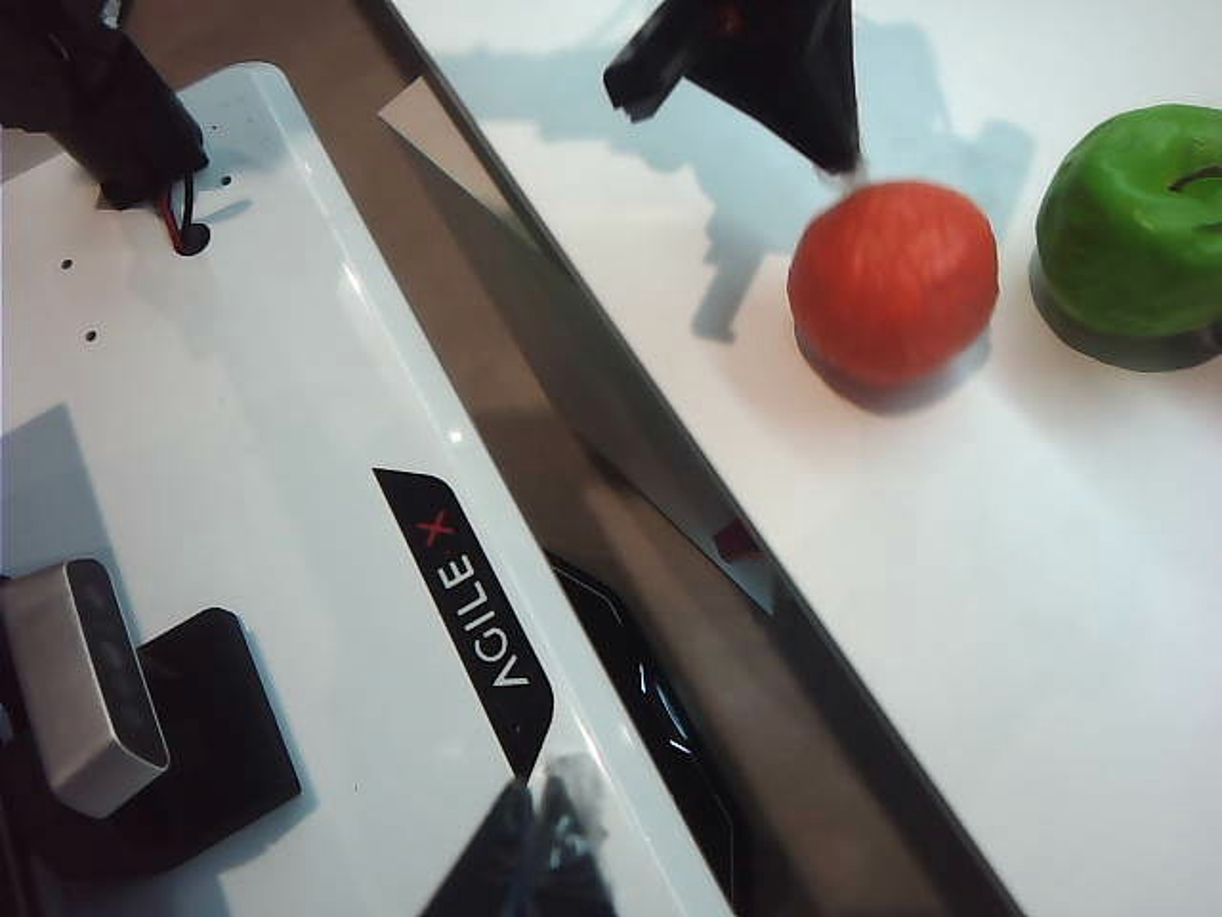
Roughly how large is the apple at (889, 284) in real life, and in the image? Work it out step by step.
Actual span ≈ 7.1 cm
Opposite edges: (789, 284), (997, 284)
Span in pixels = 997 - 789 = 208 px
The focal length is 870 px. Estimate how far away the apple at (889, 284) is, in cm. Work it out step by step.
Distance = focal length · actual span / span in pixels = 870 · 7.1 / 208 = 29.7 cm
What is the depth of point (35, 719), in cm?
23.8
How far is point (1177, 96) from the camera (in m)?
0.377
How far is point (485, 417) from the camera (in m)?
1.269
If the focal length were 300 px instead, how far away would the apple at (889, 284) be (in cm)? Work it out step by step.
Distance = focal length · actual span / span in pixels = 300 · 7.1 / 208 = 10.2 cm
